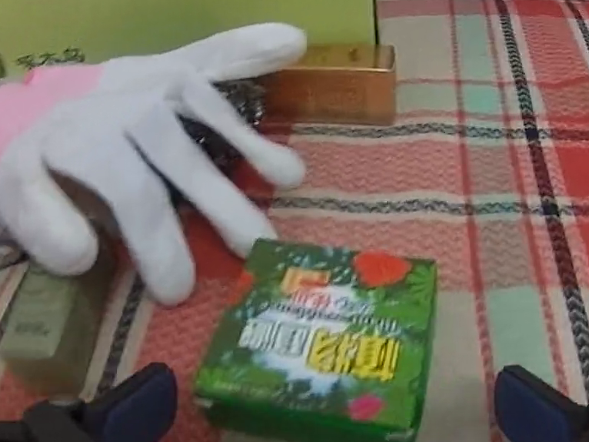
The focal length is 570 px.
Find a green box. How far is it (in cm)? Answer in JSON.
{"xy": [324, 349], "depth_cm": 13.7}
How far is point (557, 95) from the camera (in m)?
0.272
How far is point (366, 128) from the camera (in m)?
0.264
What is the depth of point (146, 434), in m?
0.113
